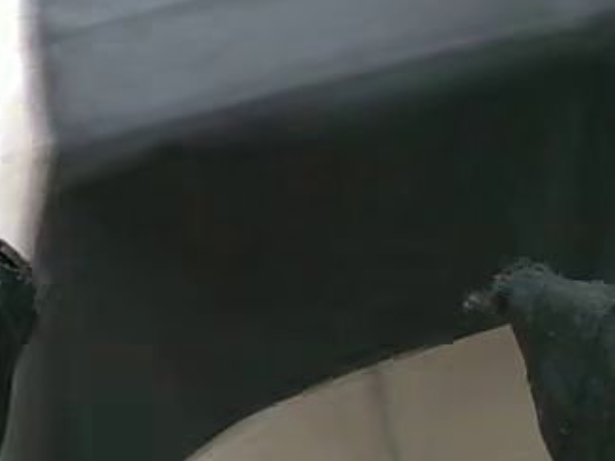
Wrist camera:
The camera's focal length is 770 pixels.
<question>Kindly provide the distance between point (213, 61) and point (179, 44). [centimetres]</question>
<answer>1.6</answer>
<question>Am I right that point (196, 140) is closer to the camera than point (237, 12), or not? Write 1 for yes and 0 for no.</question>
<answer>1</answer>
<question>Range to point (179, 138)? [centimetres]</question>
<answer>22.0</answer>
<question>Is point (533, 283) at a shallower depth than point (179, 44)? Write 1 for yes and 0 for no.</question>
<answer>1</answer>
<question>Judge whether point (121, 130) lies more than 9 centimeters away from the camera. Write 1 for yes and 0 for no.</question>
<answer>1</answer>
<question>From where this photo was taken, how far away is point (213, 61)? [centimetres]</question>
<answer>24.3</answer>
